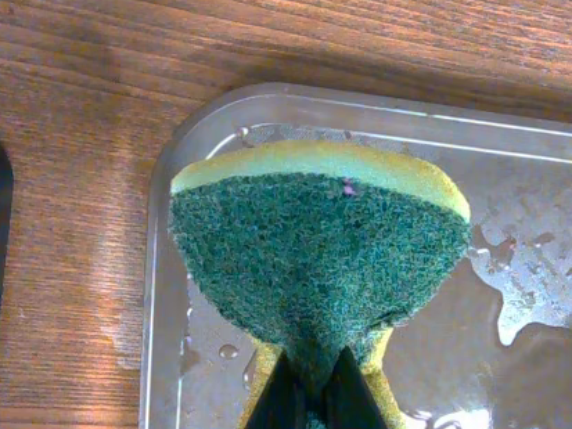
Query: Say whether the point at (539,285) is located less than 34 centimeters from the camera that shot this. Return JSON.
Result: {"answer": true}
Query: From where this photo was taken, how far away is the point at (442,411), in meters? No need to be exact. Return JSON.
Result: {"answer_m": 0.21}
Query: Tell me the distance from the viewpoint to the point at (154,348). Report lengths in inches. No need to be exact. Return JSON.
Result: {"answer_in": 8}
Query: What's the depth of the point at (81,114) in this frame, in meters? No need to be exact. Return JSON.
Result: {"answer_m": 0.18}
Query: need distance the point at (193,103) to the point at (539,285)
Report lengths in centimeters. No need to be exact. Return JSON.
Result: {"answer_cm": 18}
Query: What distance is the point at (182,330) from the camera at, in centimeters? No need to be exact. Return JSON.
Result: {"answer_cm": 20}
